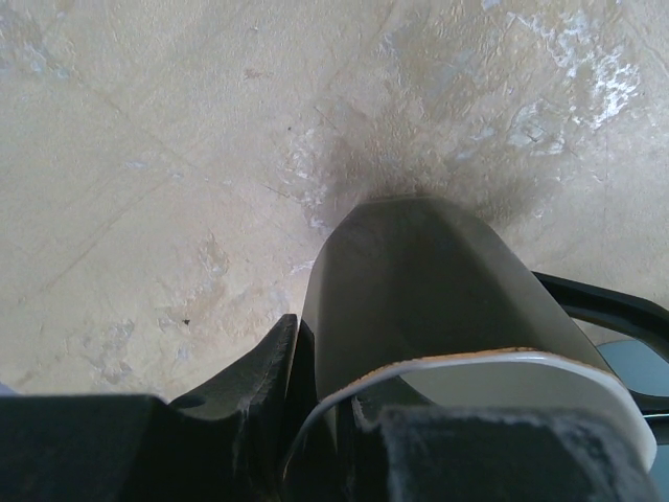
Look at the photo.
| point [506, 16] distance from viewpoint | 14.3 cm |
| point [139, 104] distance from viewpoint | 17.3 cm |
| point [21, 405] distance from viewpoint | 3.3 cm |
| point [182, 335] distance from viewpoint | 23.6 cm |
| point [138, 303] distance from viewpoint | 22.9 cm |
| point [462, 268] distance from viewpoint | 10.6 cm |
